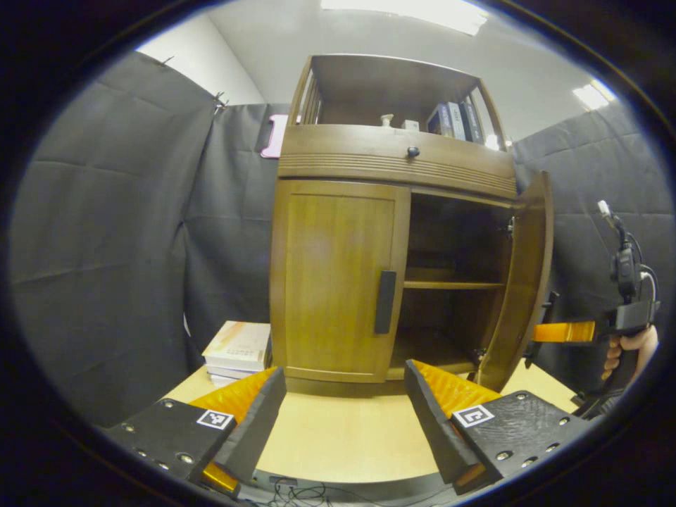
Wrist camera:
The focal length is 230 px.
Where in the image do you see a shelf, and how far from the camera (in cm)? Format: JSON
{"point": [452, 284], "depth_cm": 49}

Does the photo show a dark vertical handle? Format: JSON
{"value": true}

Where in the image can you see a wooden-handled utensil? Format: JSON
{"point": null}

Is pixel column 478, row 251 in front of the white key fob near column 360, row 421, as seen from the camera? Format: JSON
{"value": null}

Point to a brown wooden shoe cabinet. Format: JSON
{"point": [384, 162]}

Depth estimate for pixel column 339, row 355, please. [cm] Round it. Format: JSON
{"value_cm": 50}

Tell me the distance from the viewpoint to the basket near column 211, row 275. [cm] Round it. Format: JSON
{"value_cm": null}

